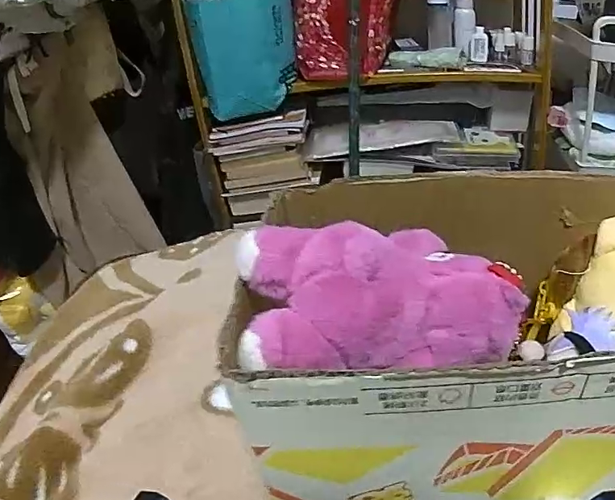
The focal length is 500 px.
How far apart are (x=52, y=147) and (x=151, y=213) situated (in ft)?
0.86

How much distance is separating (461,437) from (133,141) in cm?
102.5

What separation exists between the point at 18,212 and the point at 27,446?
0.70 metres

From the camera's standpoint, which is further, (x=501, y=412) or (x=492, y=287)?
(x=492, y=287)

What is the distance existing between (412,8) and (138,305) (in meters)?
0.88

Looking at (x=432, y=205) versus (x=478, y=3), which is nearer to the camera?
(x=432, y=205)

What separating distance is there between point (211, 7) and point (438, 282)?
2.598ft

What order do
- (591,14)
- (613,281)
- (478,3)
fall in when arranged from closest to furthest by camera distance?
(613,281) → (591,14) → (478,3)

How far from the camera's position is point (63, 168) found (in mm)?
917

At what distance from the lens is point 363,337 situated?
172mm

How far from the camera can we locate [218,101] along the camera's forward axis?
0.93 m

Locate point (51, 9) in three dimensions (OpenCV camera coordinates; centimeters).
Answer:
(-44.6, -43.4, 70.4)

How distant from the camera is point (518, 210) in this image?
10.46 inches

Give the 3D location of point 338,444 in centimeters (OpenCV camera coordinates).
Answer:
(1.0, 7.0, 16.9)

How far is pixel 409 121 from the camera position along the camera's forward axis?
1.00 meters

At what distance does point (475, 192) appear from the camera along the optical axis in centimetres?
26.5

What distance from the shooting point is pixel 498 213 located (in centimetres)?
26.8

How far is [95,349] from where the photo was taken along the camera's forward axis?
387 mm

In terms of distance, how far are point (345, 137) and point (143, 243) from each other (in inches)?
18.59

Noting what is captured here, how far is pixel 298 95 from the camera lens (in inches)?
38.61

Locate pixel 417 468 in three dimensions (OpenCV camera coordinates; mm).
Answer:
(42, 83, 175)

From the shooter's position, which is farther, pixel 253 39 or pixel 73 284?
pixel 73 284

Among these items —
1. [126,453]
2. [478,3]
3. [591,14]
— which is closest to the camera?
[126,453]
